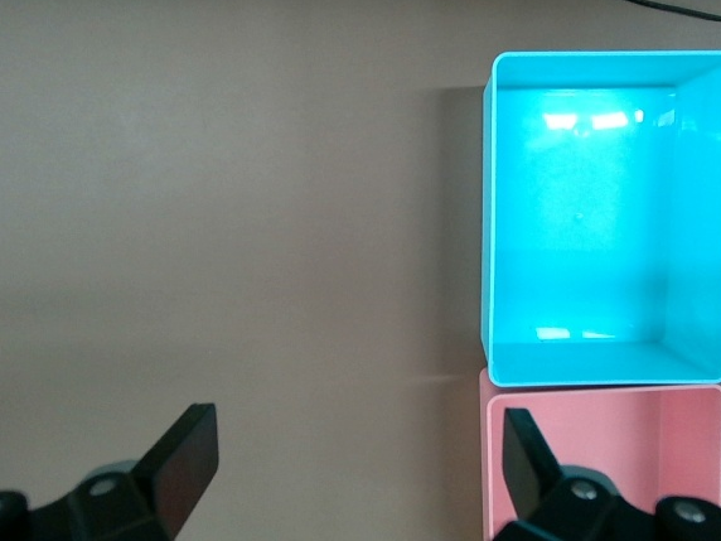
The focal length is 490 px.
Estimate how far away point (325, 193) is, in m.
0.563
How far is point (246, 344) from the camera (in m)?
0.583
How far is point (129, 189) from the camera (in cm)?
56.3
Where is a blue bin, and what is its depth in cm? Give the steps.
Location: (490, 213)
Edges: (617, 52), (617, 385)
Size in pixels = 385 - 52 = 333 px
Physical size ≈ 32.0 cm
Depth = focal length · physical size / size in pixels = 490 · 32.0 / 333 = 47.1 cm
